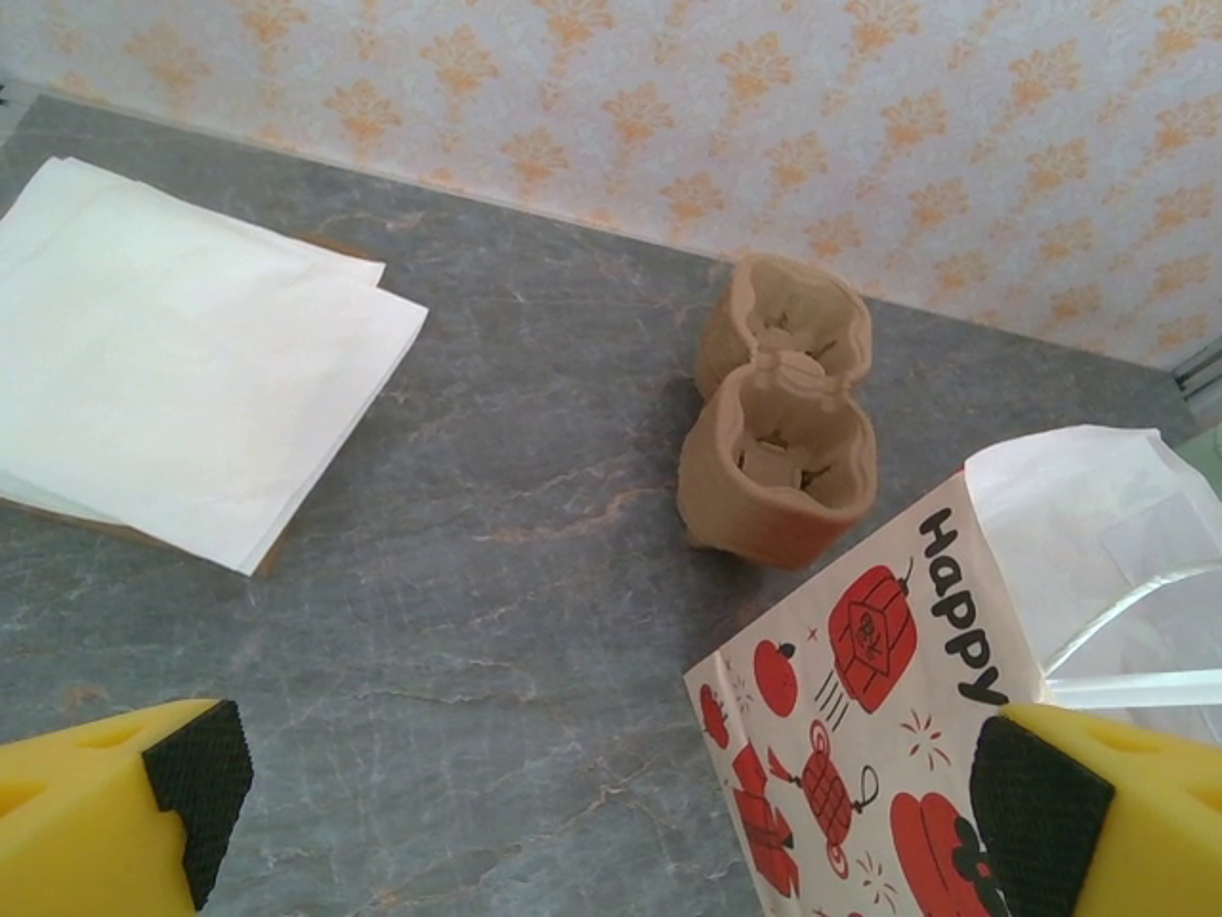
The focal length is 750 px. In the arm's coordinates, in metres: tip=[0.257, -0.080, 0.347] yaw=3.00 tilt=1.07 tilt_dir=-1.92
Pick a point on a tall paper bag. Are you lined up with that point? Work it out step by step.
Tall paper bag: pixel (860, 669)
Going straight down, the gripper lands at: (386, 895)
Offset right in the image: about 0.160 m
Offset up in the image: about 0.071 m
Image right, in the arm's axes = (cos(yaw), sin(yaw)) = (cos(3.00), sin(3.00)) = (-0.990, 0.141)
Image up, in the arm's axes = (-sin(yaw), cos(yaw)) = (-0.141, -0.990)
Move = offset right * image right + offset up * image up = 0.160 * (-0.990, 0.141) + 0.071 * (-0.141, -0.990) = (-0.168, -0.048) m
New position = tip + move = (0.257, -0.080) + (-0.168, -0.048) = (0.089, -0.128) m
Distance to move = sqrt((-0.168)^2 + (-0.048)^2) = 0.175 m
Lined up (within 0.02 m)? 0.175 >= 0.02, so no
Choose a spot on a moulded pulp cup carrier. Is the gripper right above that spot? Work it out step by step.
Moulded pulp cup carrier: pixel (781, 409)
Going straight down, the gripper lands at: (386, 895)
Offset right in the image: about 0.202 m
Offset up in the image: about 0.271 m
Image right, in the arm's axes = (cos(yaw), sin(yaw)) = (cos(3.00), sin(3.00)) = (-0.990, 0.141)
Image up, in the arm's axes = (-sin(yaw), cos(yaw)) = (-0.141, -0.990)
Move = offset right * image right + offset up * image up = 0.202 * (-0.990, 0.141) + 0.271 * (-0.141, -0.990) = (-0.238, -0.240) m
New position = tip + move = (0.257, -0.080) + (-0.238, -0.240) = (0.019, -0.320) m
Distance to move = sqrt((-0.238)^2 + (-0.240)^2) = 0.338 m
Lined up (within 0.02 m)? 0.338 >= 0.02, so no
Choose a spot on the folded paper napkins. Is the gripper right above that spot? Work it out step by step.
Folded paper napkins: pixel (174, 352)
Going straight down, the gripper lands at: (386, 895)
Offset right in the image: about -0.158 m
Offset up in the image: about 0.257 m
Image right, in the arm's axes = (cos(yaw), sin(yaw)) = (cos(3.00), sin(3.00)) = (-0.990, 0.141)
Image up, in the arm's axes = (-sin(yaw), cos(yaw)) = (-0.141, -0.990)
Move = offset right * image right + offset up * image up = -0.158 * (-0.990, 0.141) + 0.257 * (-0.141, -0.990) = (0.120, -0.277) m
New position = tip + move = (0.257, -0.080) + (0.120, -0.277) = (0.377, -0.357) m
Distance to move = sqrt(0.120^2 + (-0.277)^2) = 0.302 m
Lined up (within 0.02 m)? 0.302 >= 0.02, so no
